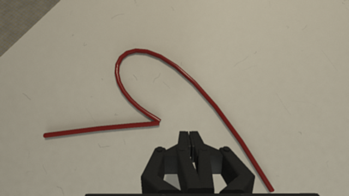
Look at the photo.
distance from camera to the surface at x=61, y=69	7.2 in
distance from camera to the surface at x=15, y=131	6.4 in
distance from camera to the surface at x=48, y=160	6.2 in
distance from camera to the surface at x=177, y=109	6.9 in
